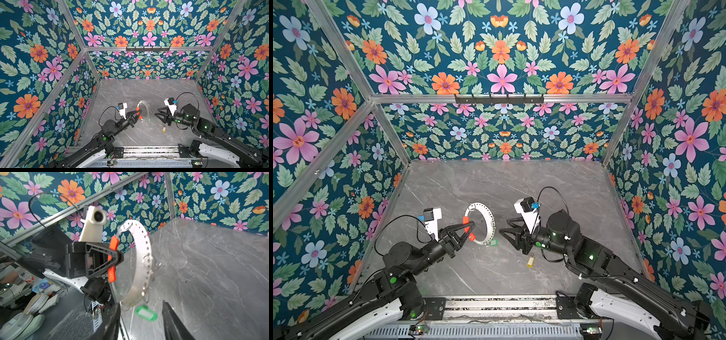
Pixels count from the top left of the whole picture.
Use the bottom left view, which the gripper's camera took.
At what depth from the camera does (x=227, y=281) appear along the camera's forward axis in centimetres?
35.9

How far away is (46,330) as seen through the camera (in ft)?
1.602

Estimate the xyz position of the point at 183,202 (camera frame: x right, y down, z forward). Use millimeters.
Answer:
(328, -366, 732)

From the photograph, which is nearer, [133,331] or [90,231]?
[90,231]

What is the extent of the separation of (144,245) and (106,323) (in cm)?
9.1

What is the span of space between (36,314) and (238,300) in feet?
3.290

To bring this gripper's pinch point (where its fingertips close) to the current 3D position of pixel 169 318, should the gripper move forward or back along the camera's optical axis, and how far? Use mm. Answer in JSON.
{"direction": "back", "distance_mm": 24}

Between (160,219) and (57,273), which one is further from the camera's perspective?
(160,219)

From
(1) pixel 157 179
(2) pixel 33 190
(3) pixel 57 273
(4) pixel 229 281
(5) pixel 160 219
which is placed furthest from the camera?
(5) pixel 160 219

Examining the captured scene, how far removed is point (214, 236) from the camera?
1.748 feet

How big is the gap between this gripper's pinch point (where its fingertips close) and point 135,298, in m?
0.054

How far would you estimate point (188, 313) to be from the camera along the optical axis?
33.4cm

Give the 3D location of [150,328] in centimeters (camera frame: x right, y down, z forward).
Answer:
(3.6, 25.8, 34.3)

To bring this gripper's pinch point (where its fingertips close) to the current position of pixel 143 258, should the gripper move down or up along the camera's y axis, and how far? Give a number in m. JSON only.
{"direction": "up", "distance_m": 0.043}

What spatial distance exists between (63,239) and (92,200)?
1.339 ft

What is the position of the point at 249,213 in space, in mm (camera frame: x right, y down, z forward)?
(524, -180, 456)

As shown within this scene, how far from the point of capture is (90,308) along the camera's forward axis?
483 millimetres

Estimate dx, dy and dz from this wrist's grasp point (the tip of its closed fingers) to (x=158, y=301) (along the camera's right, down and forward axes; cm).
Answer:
(7.5, 14.2, 30.3)

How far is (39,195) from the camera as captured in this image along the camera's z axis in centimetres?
45.6

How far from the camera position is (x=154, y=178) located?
689 mm

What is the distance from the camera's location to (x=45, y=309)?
1.936 feet

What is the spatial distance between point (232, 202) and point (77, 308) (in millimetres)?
978

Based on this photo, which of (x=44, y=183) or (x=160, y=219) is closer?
(x=44, y=183)

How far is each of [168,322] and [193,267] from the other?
1.454 ft

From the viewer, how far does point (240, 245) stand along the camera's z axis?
443 millimetres

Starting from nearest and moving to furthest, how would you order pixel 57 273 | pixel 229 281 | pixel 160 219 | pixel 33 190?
1. pixel 57 273
2. pixel 229 281
3. pixel 33 190
4. pixel 160 219

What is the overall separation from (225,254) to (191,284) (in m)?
0.214
